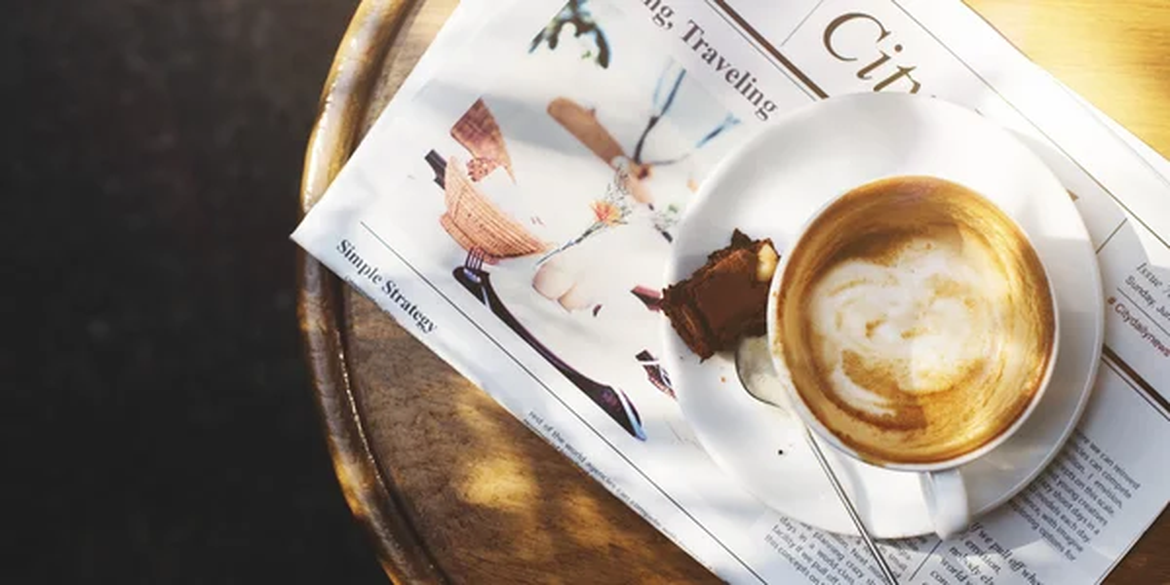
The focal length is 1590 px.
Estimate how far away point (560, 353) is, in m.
0.585
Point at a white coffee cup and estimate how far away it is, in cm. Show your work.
Position in the image: (933, 470)
Opposite edges: (773, 291), (972, 459)
Size in the image = √((972 − 773)² + (459 − 291)²) = 260 px
True size ≈ 8.6 cm
Distance = focal length × true size ÷ size in the image = 1590 × 8.6 ÷ 260 = 52.6 cm
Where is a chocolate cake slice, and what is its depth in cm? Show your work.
Position in the image: (724, 297)
Opposite edges: (685, 342), (771, 240)
Size in the image = √((771 − 685)² + (342 − 240)²) = 133 px
True size ≈ 4.6 cm
Distance = focal length × true size ÷ size in the image = 1590 × 4.6 ÷ 133 = 55.0 cm
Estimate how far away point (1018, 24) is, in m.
0.558
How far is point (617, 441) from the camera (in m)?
0.582
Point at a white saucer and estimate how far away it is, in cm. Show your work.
Position in the image: (782, 211)
Opposite edges: (849, 531), (896, 94)
Size in the image = √((896 − 849)² + (531 − 94)²) = 440 px
True size ≈ 15.2 cm
Distance = focal length × true size ÷ size in the image = 1590 × 15.2 ÷ 440 = 54.9 cm
